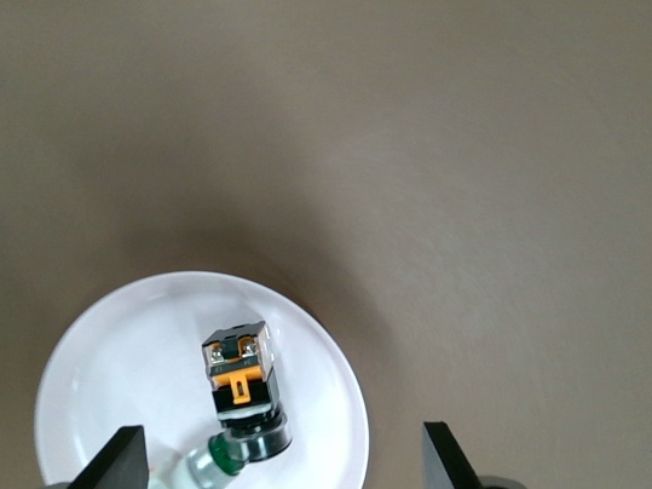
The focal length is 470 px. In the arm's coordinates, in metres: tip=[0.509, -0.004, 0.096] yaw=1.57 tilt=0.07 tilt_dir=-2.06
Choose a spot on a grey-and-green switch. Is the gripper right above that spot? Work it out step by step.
Grey-and-green switch: at (186, 488)
Spot straight below the gripper: (303, 354)
Gap right in the image ≈ -0.062 m
Gap up in the image ≈ -0.067 m
Image right, in the arm's axes = (cos(yaw), sin(yaw)) = (cos(1.57), sin(1.57)) = (0.001, 1.000)
Image up, in the arm's axes = (-sin(yaw), cos(yaw)) = (-1.000, 0.001)
Move = gap right * image right + gap up * image up = -0.062 * (0.001, 1.000) + (-0.067) * (-1.000, 0.001) = (0.067, -0.062) m
New position = tip + move = (0.509, -0.004) + (0.067, -0.062) = (0.576, -0.066) m
Distance to move = sqrt(0.067^2 + (-0.062)^2) = 0.091 m
Lined up (within 0.02 m)? 0.091 >= 0.02, so no
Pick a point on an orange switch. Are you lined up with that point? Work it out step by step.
Orange switch: at (241, 379)
Spot straight below the gripper: (303, 354)
Gap right in the image ≈ -0.028 m
Gap up in the image ≈ -0.004 m
Image right, in the arm's axes = (cos(yaw), sin(yaw)) = (cos(1.57), sin(1.57)) = (0.001, 1.000)
Image up, in the arm's axes = (-sin(yaw), cos(yaw)) = (-1.000, 0.001)
Move = gap right * image right + gap up * image up = -0.028 * (0.001, 1.000) + (-0.004) * (-1.000, 0.001) = (0.004, -0.028) m
New position = tip + move = (0.509, -0.004) + (0.004, -0.028) = (0.513, -0.032) m
Distance to move = sqrt(0.004^2 + (-0.028)^2) = 0.028 m
Lined up (within 0.02 m)? 0.028 >= 0.02, so no
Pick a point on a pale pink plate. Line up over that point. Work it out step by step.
Pale pink plate: at (94, 369)
Spot straight below the gripper: (303, 354)
Gap right in the image ≈ -0.119 m
Gap up in the image ≈ -0.009 m
Image right, in the arm's axes = (cos(yaw), sin(yaw)) = (cos(1.57), sin(1.57)) = (0.001, 1.000)
Image up, in the arm's axes = (-sin(yaw), cos(yaw)) = (-1.000, 0.001)
Move = gap right * image right + gap up * image up = -0.119 * (0.001, 1.000) + (-0.009) * (-1.000, 0.001) = (0.009, -0.119) m
New position = tip + move = (0.509, -0.004) + (0.009, -0.119) = (0.518, -0.123) m
Distance to move = sqrt(0.009^2 + (-0.119)^2) = 0.119 m
Lined up before moving (within 0.02 m)? 0.119 >= 0.02, so no
